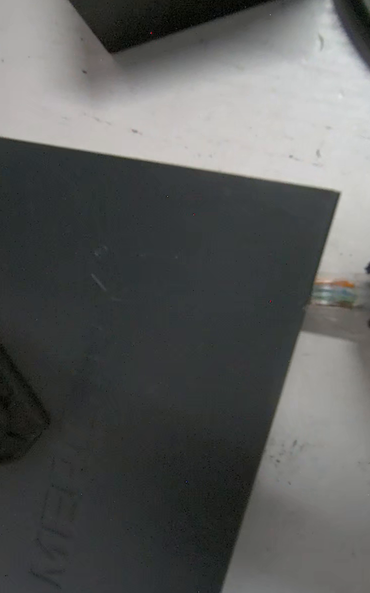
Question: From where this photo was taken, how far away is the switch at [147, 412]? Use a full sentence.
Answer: Seen from the camera, the switch at [147, 412] lies at a depth of 0.11 m.

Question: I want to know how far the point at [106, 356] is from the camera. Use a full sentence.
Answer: From where the picture was taken, the point at [106, 356] is about 0.11 m away.

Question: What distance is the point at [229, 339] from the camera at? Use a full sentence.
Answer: The range from the camera to the point at [229, 339] is 0.10 m.

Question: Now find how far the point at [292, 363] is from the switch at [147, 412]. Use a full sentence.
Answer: The distance from the switch at [147, 412] to the point at [292, 363] is 0.05 m.

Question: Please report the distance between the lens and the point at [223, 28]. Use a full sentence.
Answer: Judging by eye, the point at [223, 28] is 0.11 m from the camera.

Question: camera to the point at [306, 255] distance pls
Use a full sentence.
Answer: From the lens, the point at [306, 255] is about 0.10 m away.

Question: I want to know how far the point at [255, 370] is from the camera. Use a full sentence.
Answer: Judging by eye, the point at [255, 370] is 0.10 m from the camera.

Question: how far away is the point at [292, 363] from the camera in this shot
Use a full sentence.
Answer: Along the camera's viewing axis, the point at [292, 363] is 0.11 m out.

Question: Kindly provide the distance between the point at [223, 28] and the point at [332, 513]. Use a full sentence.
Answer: From the point at [223, 28] to the point at [332, 513] it is 0.16 m.

